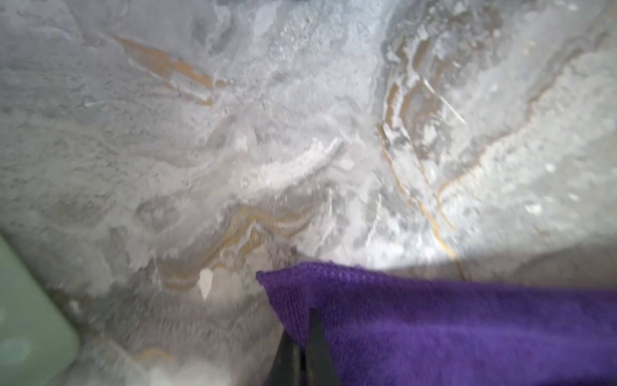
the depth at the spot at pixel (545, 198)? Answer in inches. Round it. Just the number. 4
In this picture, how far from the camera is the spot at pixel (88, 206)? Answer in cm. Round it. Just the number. 10
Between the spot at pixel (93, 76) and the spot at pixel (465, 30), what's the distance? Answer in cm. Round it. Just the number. 17
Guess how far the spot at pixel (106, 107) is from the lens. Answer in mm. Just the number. 99
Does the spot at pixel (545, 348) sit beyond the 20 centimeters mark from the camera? no
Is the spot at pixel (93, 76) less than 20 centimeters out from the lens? yes
